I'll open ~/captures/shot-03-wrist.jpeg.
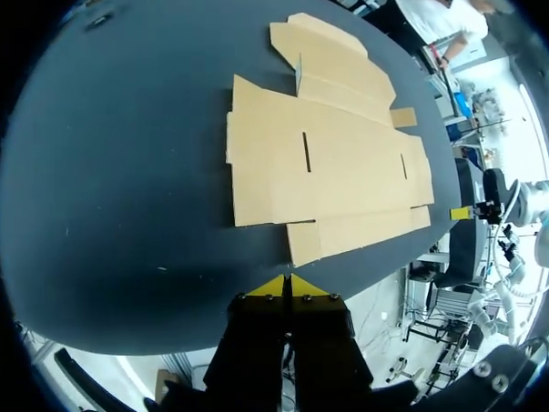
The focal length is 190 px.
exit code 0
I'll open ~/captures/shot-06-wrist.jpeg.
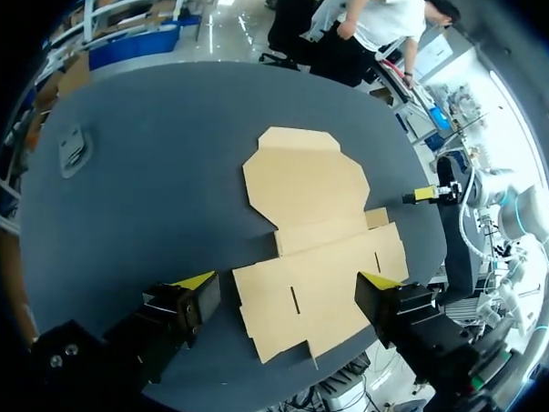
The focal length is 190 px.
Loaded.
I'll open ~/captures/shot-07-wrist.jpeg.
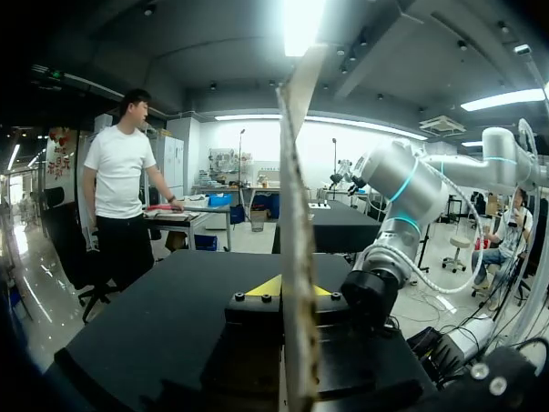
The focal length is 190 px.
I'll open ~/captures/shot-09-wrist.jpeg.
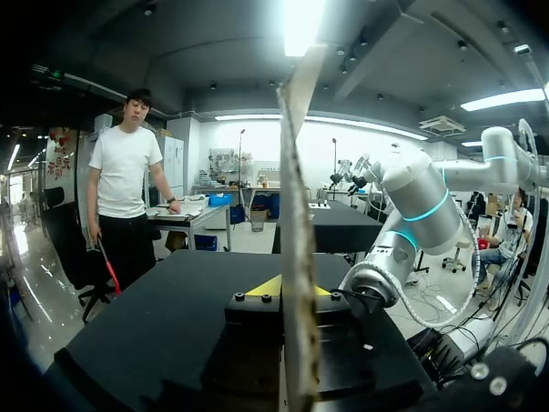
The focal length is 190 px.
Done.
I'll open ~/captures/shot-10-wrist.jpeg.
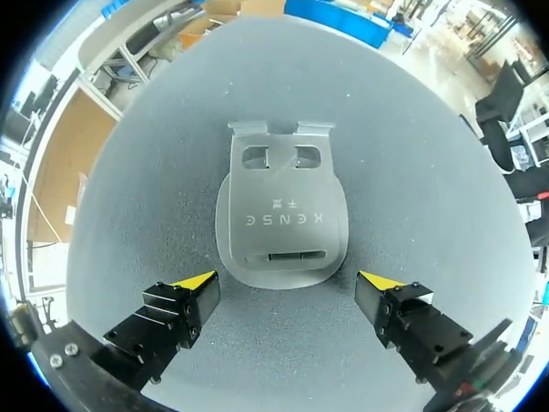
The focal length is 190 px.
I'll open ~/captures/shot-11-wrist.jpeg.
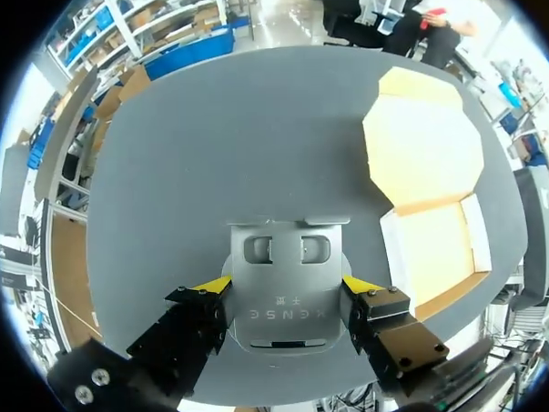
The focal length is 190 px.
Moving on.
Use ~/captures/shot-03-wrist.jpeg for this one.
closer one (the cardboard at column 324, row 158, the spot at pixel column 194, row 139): spot at pixel column 194, row 139
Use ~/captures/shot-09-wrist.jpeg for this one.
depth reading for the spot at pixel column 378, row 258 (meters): 0.295
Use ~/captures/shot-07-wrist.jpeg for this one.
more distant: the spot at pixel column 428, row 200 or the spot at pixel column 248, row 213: spot at pixel column 248, row 213
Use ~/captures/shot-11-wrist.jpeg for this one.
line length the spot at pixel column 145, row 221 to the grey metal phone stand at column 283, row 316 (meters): 0.270
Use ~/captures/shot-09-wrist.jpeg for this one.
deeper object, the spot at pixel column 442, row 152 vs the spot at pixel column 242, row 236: spot at pixel column 442, row 152
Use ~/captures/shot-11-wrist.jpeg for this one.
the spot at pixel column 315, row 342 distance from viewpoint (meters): 0.092
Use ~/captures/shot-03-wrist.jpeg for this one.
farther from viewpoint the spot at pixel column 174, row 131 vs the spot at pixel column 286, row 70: spot at pixel column 286, row 70
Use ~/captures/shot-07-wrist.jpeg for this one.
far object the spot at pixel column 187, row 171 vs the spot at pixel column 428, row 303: spot at pixel column 187, row 171
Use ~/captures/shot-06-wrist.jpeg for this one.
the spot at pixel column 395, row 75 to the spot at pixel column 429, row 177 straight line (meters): 2.205
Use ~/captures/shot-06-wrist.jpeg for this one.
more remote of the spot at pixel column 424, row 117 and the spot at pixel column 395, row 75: spot at pixel column 424, row 117
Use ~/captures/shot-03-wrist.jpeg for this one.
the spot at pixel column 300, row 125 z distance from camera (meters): 0.190
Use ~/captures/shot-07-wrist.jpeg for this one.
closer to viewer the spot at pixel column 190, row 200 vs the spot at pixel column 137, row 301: spot at pixel column 137, row 301
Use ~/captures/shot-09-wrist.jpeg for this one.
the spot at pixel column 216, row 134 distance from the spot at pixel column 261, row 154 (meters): 1.321
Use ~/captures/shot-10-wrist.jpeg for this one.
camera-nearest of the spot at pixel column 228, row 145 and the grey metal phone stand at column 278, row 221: grey metal phone stand at column 278, row 221
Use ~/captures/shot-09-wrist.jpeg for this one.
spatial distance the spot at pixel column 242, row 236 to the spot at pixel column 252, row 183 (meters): 1.719
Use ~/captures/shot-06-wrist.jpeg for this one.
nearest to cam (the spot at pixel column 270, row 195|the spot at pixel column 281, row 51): spot at pixel column 270, row 195
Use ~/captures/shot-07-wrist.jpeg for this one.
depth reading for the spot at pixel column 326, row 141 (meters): 4.549
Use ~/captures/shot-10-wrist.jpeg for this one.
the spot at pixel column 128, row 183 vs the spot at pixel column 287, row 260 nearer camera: spot at pixel column 287, row 260
